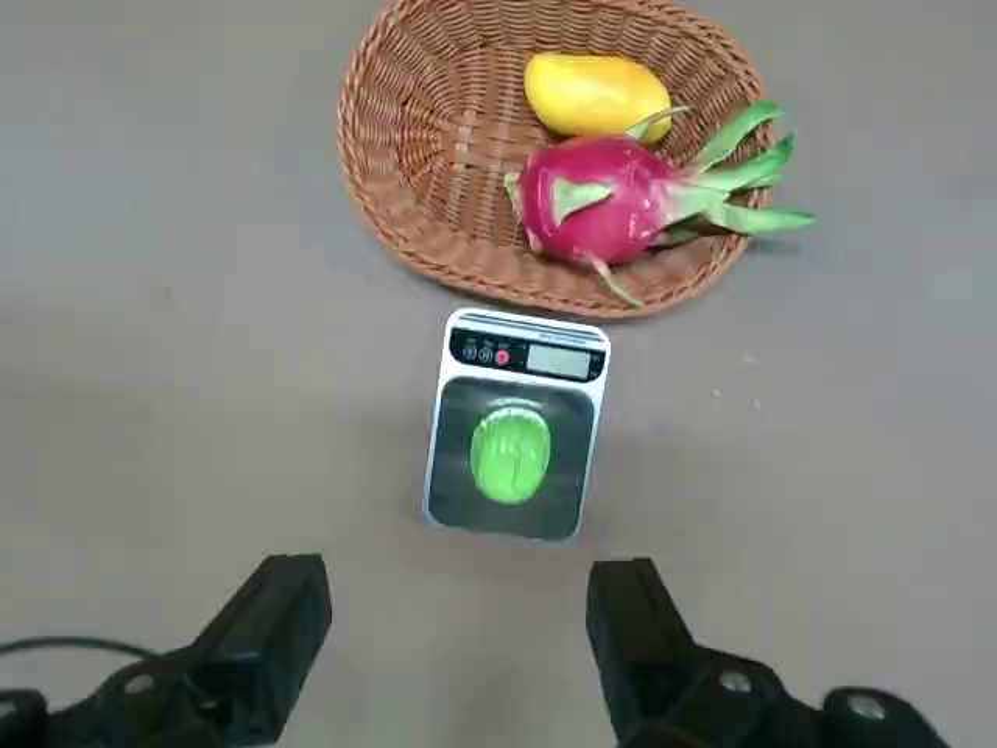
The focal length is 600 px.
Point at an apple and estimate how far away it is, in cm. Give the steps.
Location: (510, 451)
Endpoints: (510, 409), (510, 504)
Size in pixels = 504 - 409 = 95 px
Actual size ≈ 7.7 cm
Distance from the camera = focal length * actual size / size in pixels = 600 * 7.7 / 95 = 48.6 cm
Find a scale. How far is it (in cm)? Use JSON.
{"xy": [527, 356], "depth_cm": 53.9}
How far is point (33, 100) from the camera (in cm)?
53.5
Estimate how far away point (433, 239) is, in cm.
51.5
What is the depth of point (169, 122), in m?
0.535
